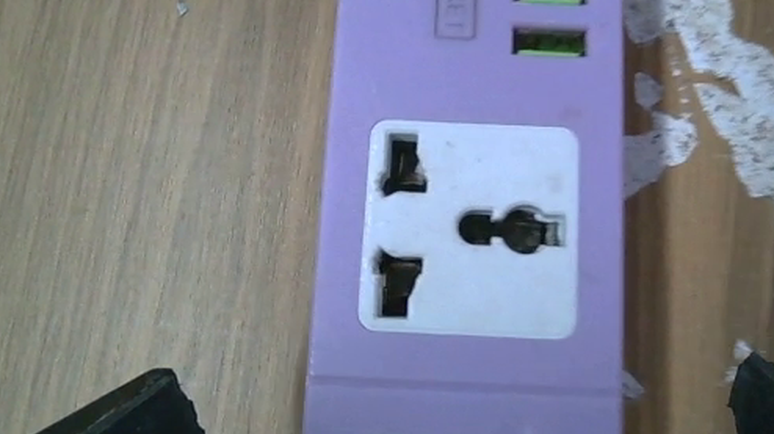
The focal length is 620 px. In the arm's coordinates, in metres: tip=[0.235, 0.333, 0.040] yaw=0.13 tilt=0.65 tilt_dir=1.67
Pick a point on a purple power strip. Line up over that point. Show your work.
Purple power strip: pixel (464, 403)
Where the gripper would land: (464, 401)
Error right in the picture ≈ 0.000 m
Error up in the picture ≈ 0.000 m
Picture right, in the arm's axes = (cos(yaw), sin(yaw)) = (cos(0.13), sin(0.13)) = (0.992, 0.130)
Picture up, in the arm's axes = (-sin(yaw), cos(yaw)) = (-0.130, 0.992)
Move = error right × picture right + error up × picture up = 0.000 × (0.992, 0.130) + 0.000 × (-0.130, 0.992) = (0.000, 0.000) m
Target = tip + move = (0.235, 0.333) + (0.000, 0.000) = (0.235, 0.333) m
Distance to move = √(0.000² + 0.000²) = 0.000 m
Lined up to begin with (within 0.02 m)? 0.000 < 0.02, so yes
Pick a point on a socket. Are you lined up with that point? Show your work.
Socket: pixel (470, 204)
Where the gripper would land: (464, 401)
Error right in the picture ≈ 0.002 m
Error up in the picture ≈ 0.030 m
Picture right, in the arm's axes = (cos(yaw), sin(yaw)) = (cos(0.13), sin(0.13)) = (0.992, 0.130)
Picture up, in the arm's axes = (-sin(yaw), cos(yaw)) = (-0.130, 0.992)
Move = error right × picture right + error up × picture up = 0.002 × (0.992, 0.130) + 0.030 × (-0.130, 0.992) = (-0.002, 0.030) m
Target = tip + move = (0.235, 0.333) + (-0.002, 0.030) = (0.233, 0.363) m
Distance to move = √((-0.002)² + 0.030²) = 0.030 m
Lined up (within 0.02 m)? 0.030 ≥ 0.02, so no
